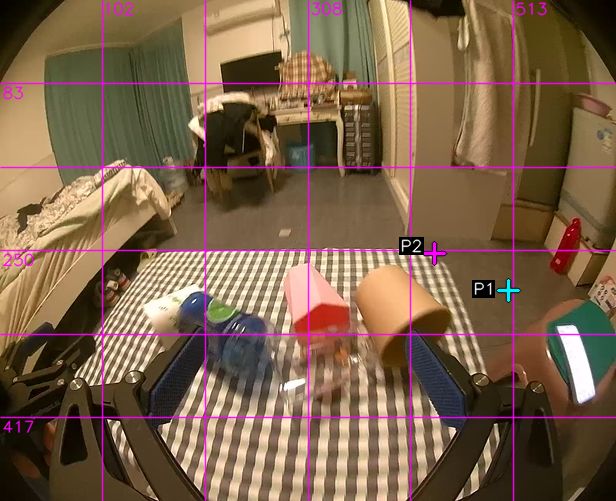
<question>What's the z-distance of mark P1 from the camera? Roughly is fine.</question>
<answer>87 cm.</answer>
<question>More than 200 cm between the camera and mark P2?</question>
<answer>No.</answer>
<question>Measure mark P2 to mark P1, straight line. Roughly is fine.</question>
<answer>48 cm.</answer>
